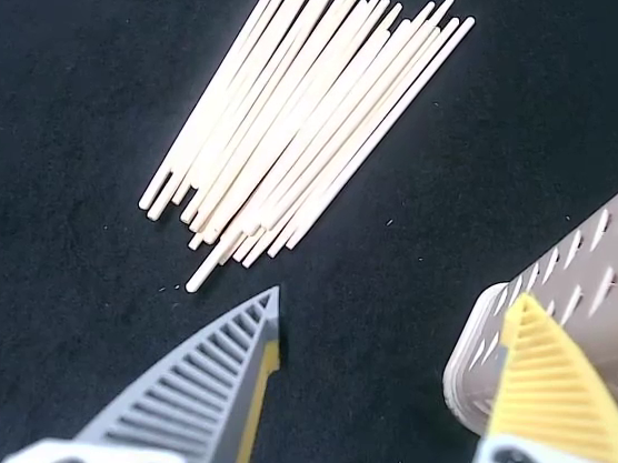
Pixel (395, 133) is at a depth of 28.3 cm.
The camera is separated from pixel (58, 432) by 24.4 cm.
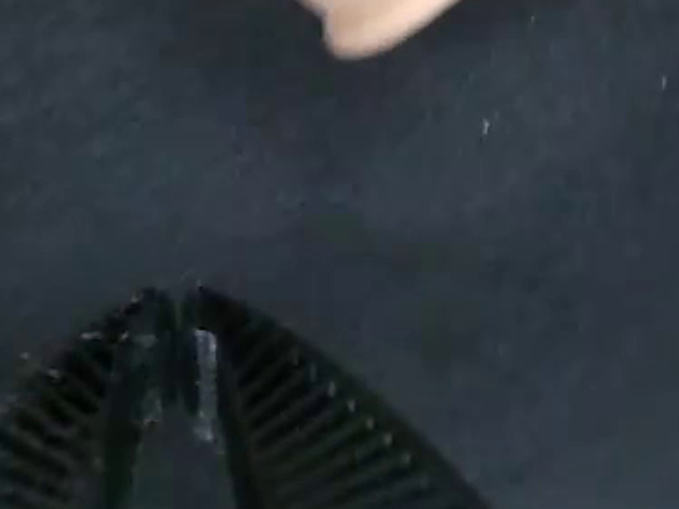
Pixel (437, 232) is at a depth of 17.2 cm.
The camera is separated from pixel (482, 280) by 18.0 cm.
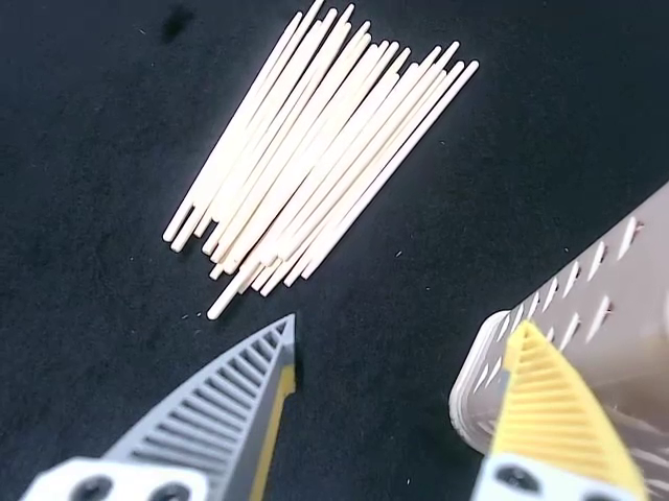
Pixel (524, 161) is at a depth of 28.7 cm.
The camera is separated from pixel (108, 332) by 25.9 cm.
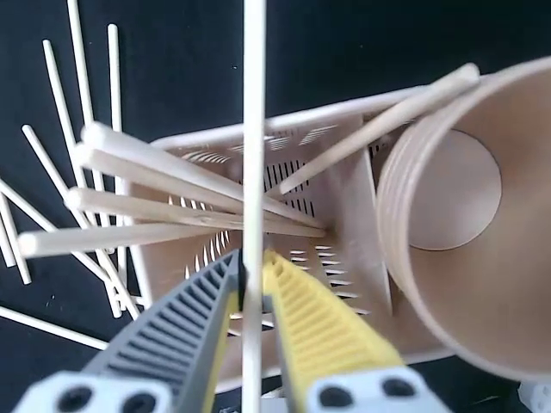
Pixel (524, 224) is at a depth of 16.0 cm.
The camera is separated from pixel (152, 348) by 8.7 cm.
